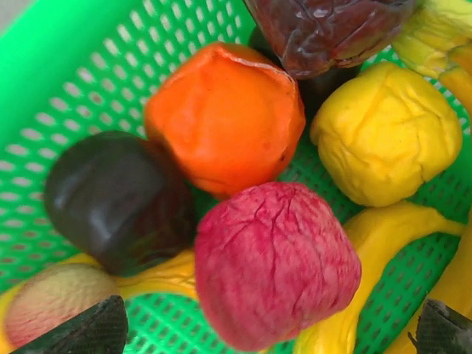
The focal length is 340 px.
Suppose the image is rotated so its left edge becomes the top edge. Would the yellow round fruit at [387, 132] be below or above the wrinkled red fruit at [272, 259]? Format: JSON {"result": "below"}
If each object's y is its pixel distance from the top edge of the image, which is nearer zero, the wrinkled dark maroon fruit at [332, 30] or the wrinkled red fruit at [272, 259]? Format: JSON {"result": "the wrinkled dark maroon fruit"}
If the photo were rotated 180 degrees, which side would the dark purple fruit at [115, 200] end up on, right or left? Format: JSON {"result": "right"}
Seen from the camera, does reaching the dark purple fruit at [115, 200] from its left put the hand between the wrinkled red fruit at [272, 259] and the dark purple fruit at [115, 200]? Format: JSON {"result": "no"}
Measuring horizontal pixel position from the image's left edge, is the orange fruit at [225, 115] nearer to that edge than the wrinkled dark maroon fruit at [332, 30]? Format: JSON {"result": "yes"}
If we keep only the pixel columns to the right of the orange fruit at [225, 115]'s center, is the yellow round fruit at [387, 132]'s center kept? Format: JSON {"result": "yes"}
